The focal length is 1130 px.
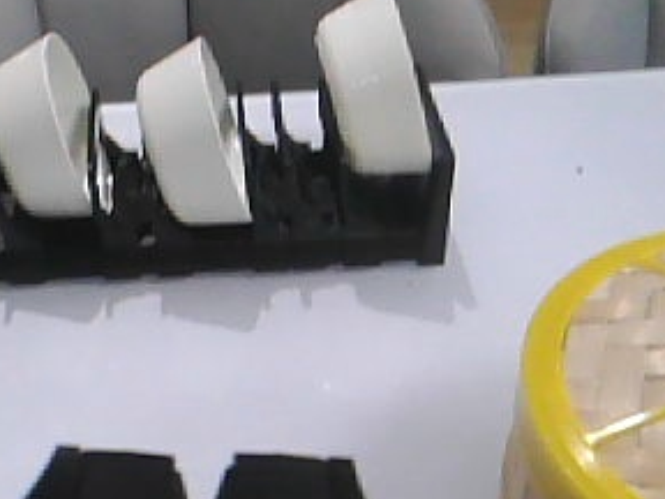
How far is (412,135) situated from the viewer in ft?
2.211

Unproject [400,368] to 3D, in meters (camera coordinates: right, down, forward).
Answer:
(0.038, 0.067, 0.648)

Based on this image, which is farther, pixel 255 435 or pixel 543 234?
pixel 543 234

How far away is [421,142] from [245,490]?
0.580 metres

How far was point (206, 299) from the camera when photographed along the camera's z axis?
2.274 feet

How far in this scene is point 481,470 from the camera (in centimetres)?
58.9

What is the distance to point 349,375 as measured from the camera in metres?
0.643

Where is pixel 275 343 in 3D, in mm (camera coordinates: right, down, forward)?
(-33, 55, 662)

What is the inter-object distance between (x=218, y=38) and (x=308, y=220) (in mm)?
355

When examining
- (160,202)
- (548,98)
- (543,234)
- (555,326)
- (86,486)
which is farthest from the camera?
(548,98)

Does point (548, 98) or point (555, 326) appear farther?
point (548, 98)

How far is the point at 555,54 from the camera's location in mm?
980

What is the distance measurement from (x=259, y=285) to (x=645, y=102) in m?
0.360

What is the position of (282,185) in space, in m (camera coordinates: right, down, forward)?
(-0.033, -0.042, 0.747)

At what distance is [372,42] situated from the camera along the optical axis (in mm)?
665

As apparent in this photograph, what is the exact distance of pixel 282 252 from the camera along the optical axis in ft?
2.313

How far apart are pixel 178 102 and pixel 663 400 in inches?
13.55

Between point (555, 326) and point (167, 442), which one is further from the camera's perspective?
point (167, 442)

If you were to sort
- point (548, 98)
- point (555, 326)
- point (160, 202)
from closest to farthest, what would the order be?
point (555, 326), point (160, 202), point (548, 98)

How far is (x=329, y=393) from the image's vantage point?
24.80 inches

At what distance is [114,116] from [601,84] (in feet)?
1.239

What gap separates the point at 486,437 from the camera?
607 millimetres

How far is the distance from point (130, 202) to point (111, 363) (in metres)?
0.124
